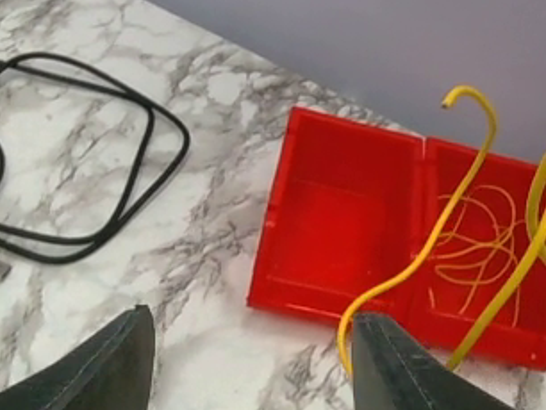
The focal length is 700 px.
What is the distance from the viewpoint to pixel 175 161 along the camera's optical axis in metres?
0.65

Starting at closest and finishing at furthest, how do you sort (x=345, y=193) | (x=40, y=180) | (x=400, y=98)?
(x=40, y=180)
(x=345, y=193)
(x=400, y=98)

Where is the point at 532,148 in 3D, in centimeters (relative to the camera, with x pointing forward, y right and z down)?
(73.7, 27.5, -5.9)

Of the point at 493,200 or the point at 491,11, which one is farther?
the point at 491,11

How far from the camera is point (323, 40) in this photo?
787mm

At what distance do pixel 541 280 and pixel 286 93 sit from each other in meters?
0.33

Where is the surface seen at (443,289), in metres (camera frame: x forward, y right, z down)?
(0.596, 0.147, 0.073)

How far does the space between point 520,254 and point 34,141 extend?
450 mm

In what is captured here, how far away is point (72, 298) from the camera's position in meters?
0.54

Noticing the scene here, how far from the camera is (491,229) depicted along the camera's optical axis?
2.077 ft

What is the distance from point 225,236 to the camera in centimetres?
60.9

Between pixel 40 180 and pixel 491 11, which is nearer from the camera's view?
pixel 40 180

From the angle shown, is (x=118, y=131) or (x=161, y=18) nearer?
(x=118, y=131)

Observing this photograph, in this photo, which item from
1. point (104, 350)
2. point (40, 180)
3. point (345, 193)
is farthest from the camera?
point (345, 193)

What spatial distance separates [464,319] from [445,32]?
1.051ft

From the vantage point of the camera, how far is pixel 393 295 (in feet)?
1.74

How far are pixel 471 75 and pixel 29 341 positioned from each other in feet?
1.63

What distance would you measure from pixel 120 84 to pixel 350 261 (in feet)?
0.97

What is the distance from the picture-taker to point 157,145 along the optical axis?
671 mm

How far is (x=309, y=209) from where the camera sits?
641 mm

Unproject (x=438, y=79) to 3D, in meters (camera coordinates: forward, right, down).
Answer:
(0.745, 0.175, -0.133)

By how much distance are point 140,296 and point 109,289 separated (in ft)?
0.08

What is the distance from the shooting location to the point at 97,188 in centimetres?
62.3
